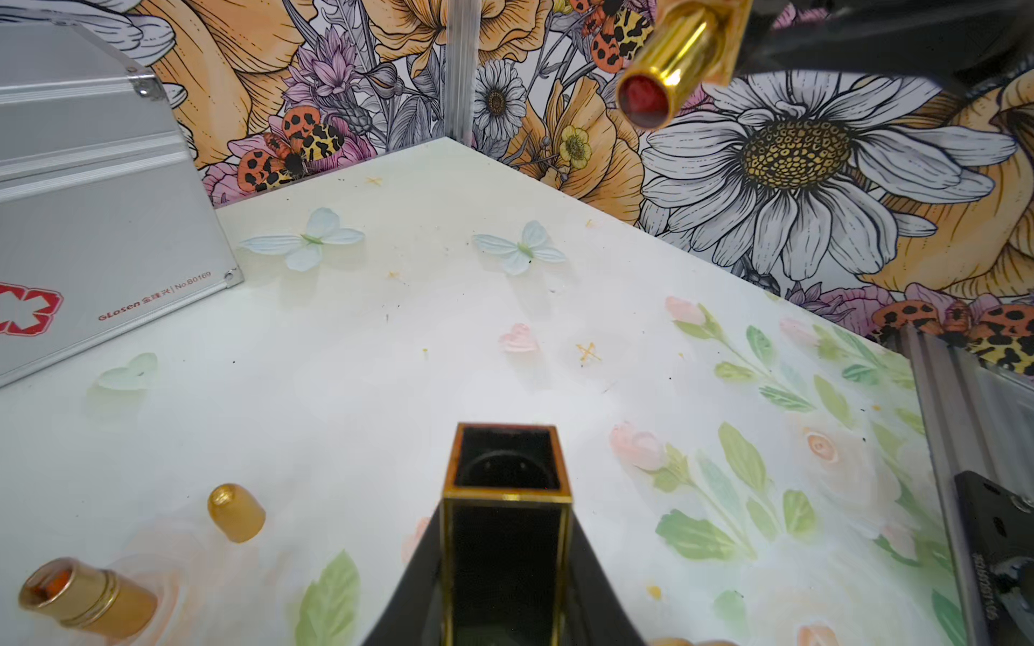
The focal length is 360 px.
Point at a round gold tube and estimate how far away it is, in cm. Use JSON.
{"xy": [669, 68], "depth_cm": 8.1}
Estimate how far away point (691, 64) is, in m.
0.084
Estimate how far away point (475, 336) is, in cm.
34.2
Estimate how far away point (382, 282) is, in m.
0.374
